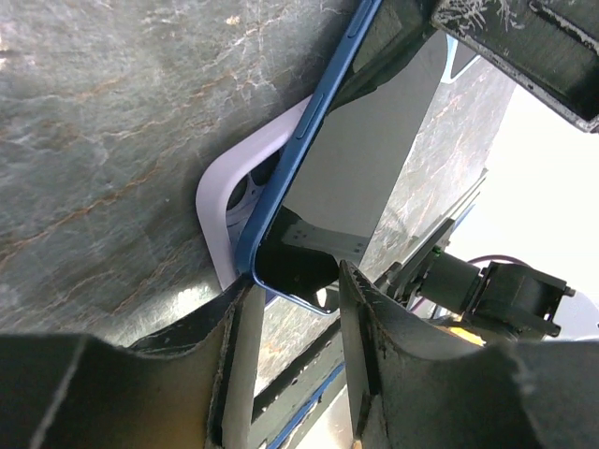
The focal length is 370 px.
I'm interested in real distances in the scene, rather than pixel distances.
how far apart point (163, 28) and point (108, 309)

7.7 centimetres

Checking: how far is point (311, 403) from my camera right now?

31.0 centimetres

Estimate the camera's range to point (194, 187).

11.3 centimetres

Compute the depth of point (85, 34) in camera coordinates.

7.3 centimetres

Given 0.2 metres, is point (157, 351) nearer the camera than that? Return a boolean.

true

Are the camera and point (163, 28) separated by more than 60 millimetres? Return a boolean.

true

